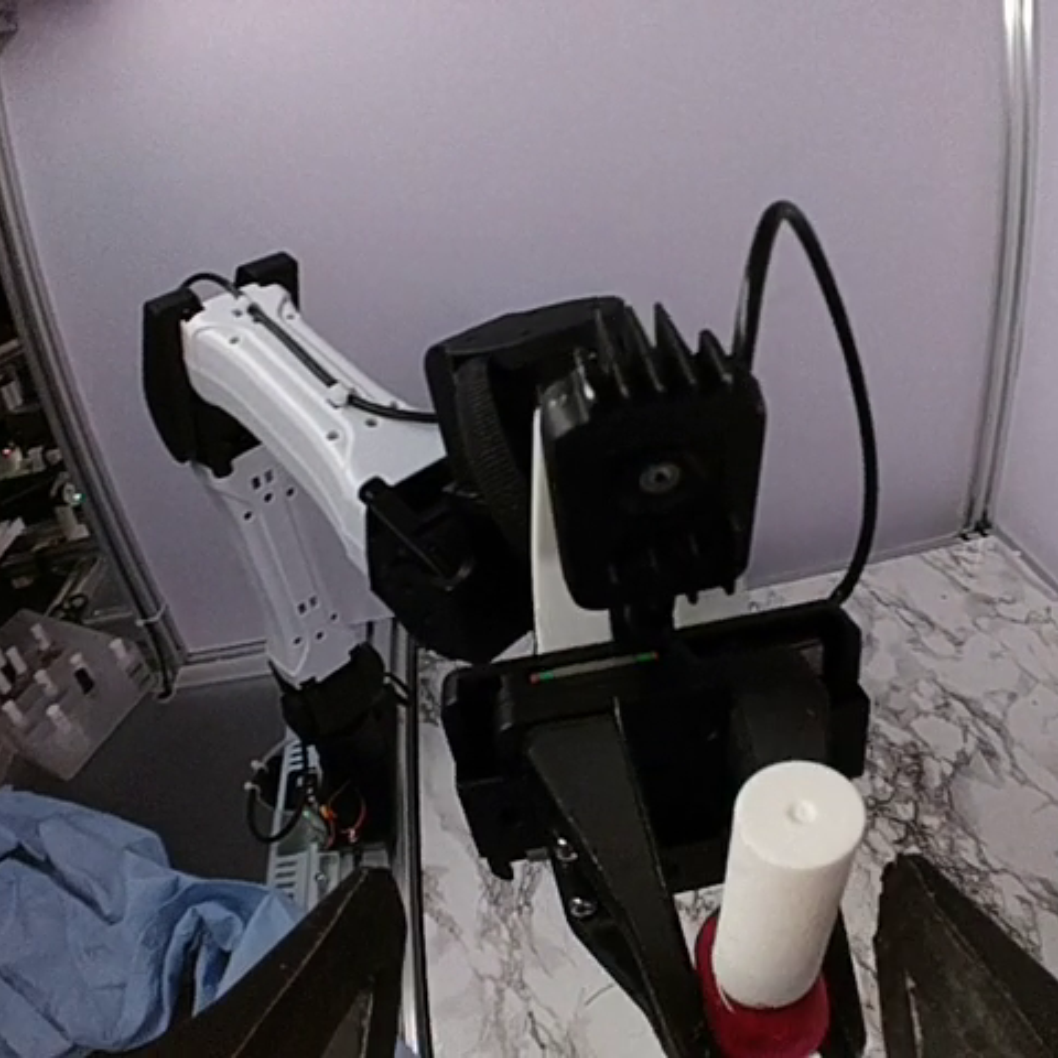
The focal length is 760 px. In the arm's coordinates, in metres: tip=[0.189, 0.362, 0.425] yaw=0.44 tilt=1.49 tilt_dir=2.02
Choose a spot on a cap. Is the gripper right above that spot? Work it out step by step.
Cap: at (785, 878)
Going straight down, the gripper lands at: (649, 1008)
Gap right in the image ≈ 0.017 m
Gap up in the image ≈ -0.009 m, after correcting for the viewing angle (in raw pixels, the point is above the landing spot)
Image right, in the arm's axes = (cos(yaw), sin(yaw)) = (cos(0.44), sin(0.44)) = (0.905, 0.426)
Image up, in the arm's axes = (-sin(yaw), cos(yaw)) = (-0.426, 0.905)
Move = gap right × image right + gap up × image up = 0.017 × (0.905, 0.426) + (-0.009) × (-0.426, 0.905) = (0.019, -0.001) m
Target = tip + move = (0.189, 0.362) + (0.019, -0.001) = (0.208, 0.361) m
Distance to move = √(0.019² + (-0.001)²) = 0.019 m
Lined up (within 0.02 m)? 0.019 < 0.02, so yes
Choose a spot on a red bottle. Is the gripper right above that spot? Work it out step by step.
Red bottle: at (765, 1019)
Going straight down, the gripper lands at: (649, 1008)
Gap right in the image ≈ 0.018 m
Gap up in the image ≈ -0.009 m
Image right, in the arm's axes = (cos(yaw), sin(yaw)) = (cos(0.44), sin(0.44)) = (0.905, 0.426)
Image up, in the arm's axes = (-sin(yaw), cos(yaw)) = (-0.426, 0.905)
Move = gap right × image right + gap up × image up = 0.018 × (0.905, 0.426) + (-0.009) × (-0.426, 0.905) = (0.020, 0.000) m
Target = tip + move = (0.189, 0.362) + (0.020, 0.000) = (0.209, 0.362) m
Distance to move = √(0.020² + 0.000²) = 0.02000 m
Lined up (within 0.02 m)? 0.02000 ≥ 0.02, so no
